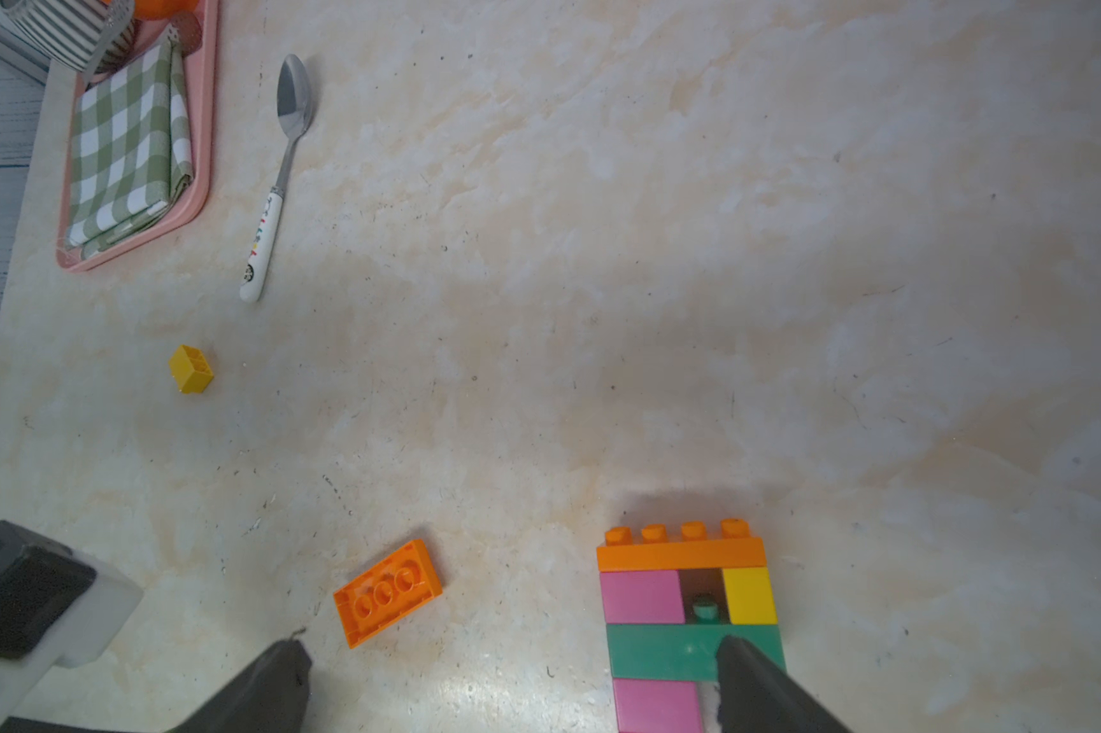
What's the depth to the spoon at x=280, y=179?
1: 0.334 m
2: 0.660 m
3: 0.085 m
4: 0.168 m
1: 0.334 m
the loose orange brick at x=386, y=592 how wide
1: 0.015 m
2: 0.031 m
2: 0.031 m
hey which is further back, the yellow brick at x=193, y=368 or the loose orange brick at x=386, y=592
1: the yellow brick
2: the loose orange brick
1: the yellow brick
